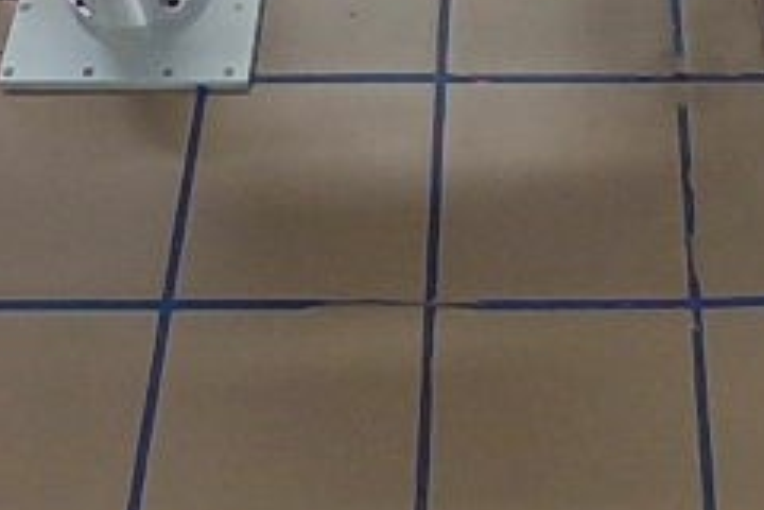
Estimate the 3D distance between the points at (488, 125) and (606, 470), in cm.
35.0
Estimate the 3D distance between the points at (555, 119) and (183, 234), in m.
0.369
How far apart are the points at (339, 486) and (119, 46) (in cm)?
50.3
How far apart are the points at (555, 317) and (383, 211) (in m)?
0.193
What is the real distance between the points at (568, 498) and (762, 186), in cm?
34.4
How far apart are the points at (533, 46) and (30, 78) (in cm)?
50.6
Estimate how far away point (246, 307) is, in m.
1.061
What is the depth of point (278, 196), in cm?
112.0
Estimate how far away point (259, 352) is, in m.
1.042
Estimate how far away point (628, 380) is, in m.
1.023
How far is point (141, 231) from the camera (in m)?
1.097
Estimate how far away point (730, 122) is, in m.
1.151
